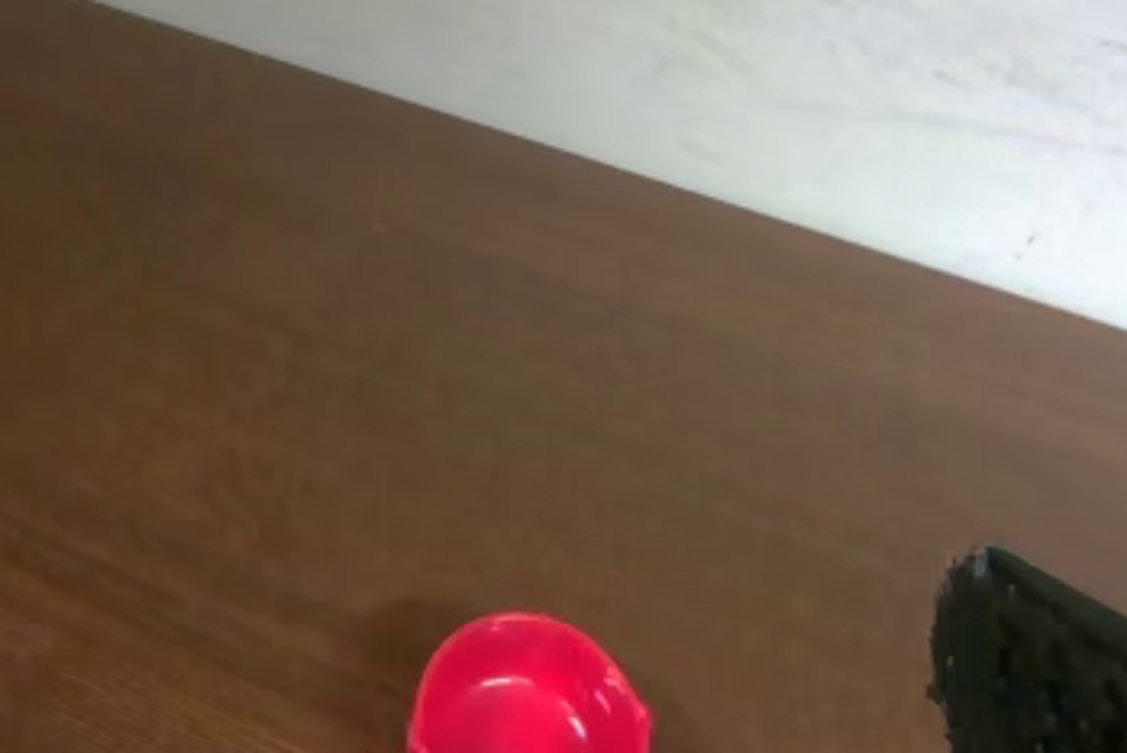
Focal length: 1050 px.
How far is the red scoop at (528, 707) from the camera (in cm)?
26.6
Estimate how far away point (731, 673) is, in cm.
31.7
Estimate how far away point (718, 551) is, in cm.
36.3
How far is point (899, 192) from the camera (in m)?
0.592
